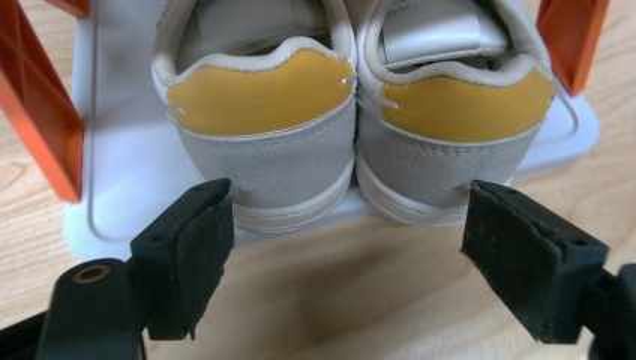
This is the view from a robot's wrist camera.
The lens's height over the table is 13.8 cm.
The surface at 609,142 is 0.0 cm above the table.
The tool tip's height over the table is 3.2 cm.
